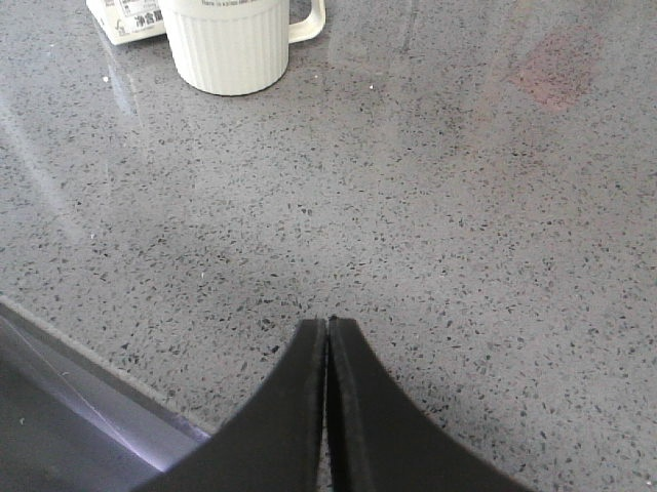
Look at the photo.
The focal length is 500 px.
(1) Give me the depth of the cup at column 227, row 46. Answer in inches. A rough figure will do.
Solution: about 12 in
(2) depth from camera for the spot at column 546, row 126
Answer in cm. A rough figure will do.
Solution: about 33 cm
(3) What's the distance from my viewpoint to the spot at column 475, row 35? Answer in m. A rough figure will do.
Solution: about 0.38 m
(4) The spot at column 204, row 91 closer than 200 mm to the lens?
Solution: no
